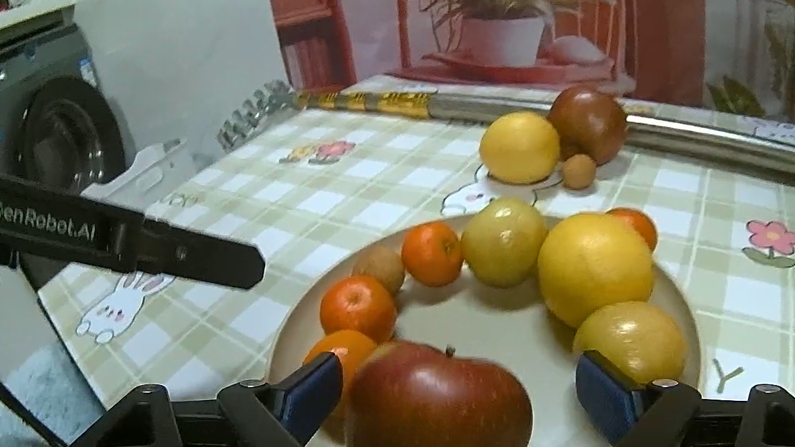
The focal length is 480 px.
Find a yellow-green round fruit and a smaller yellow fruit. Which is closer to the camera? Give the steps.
Yellow-green round fruit: pixel (503, 243), depth ~ 24.6 cm
Smaller yellow fruit: pixel (634, 341), depth ~ 16.5 cm
Compare the depths: 16.5 < 24.6
Closer to the camera: smaller yellow fruit
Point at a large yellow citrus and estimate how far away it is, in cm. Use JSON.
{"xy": [596, 268], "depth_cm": 20.2}
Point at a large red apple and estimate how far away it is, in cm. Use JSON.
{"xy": [441, 416], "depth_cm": 11.2}
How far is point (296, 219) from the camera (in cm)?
38.8
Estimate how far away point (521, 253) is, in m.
0.25
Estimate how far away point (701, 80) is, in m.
0.64
